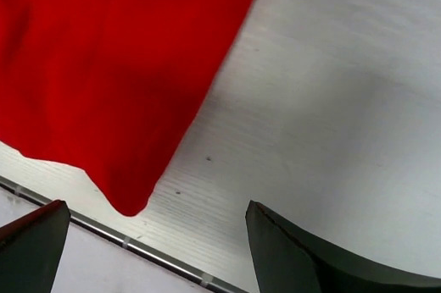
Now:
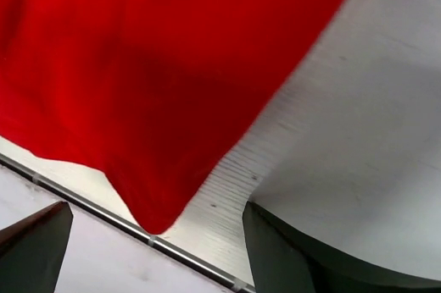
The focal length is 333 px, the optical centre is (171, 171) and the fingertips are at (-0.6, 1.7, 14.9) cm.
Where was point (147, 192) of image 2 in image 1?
[122, 178]
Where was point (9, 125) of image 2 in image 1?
[4, 126]
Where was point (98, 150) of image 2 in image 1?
[80, 146]
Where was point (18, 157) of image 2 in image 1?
[2, 170]
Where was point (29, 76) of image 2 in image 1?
[27, 81]
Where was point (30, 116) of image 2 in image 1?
[24, 117]
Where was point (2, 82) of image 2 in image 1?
[4, 86]
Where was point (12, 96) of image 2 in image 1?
[10, 99]
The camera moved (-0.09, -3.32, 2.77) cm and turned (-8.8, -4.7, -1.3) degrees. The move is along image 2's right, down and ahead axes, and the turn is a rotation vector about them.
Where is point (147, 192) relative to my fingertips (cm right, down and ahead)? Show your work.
Match in image 1: (122, 178)
Lens distortion: small
Corrected for the turn = (122, 178) rotated by (8.8, 4.7, 1.3) degrees = (150, 126)
Shift in y = 126 - 192 = -66 px
Pixels from centre = 126 - 171 = -45 px
Depth = (focal length * move down - pixels from centre * move ahead) / shift = (333 * (-3.32) - (-45) * 2.77) / (-66) = (-1105.56 - (-124.65)) / (-66) = -980.91 / (-66) = 14.9 cm
Right of the camera = (x - centre x) * depth / focal length = (147 - 171) * 14.9 / 333 = -1.1 cm
Down from the camera = (y - centre y) * depth / focal length = (192 - 171) * 14.9 / 333 = 0.9 cm
Offset = (right, down, depth) - fingertips = (-1.1, 0.9, 14.9) - (-0.6, 1.7, 14.9) = (-0.5, -0.8, 0.0) cm
If I closed now, would that point be between the fingertips? maybe
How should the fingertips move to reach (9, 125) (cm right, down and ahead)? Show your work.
Match in image 1: (4, 126)
Lens distortion: small
Corrected for the turn = (4, 126) rotated by (8.8, 4.7, 1.3) degrees = (34, 72)
Shift in y = 72 - 125 = -53 px
Pixels from centre = 72 - 171 = -99 px
Depth = (focal length * move down - pixels from centre * move ahead) / shift = (333 * (-3.32) - (-99) * 2.77) / (-53) = (-1105.56 - (-274.23)) / (-53) = -831.33 / (-53) = 15.7 cm
Right of the camera = (x - centre x) * depth / focal length = (9 - 171) * 15.7 / 333 = -7.6 cm
Down from the camera = (y - centre y) * depth / focal length = (125 - 171) * 15.7 / 333 = -2.2 cm
Offset = (right, down, depth) - fingertips = (-7.6, -2.2, 15.7) - (-0.6, 1.7, 14.9) = (-7.0, -3.9, 0.8) cm
If I closed now, would that point be between the fingertips? no
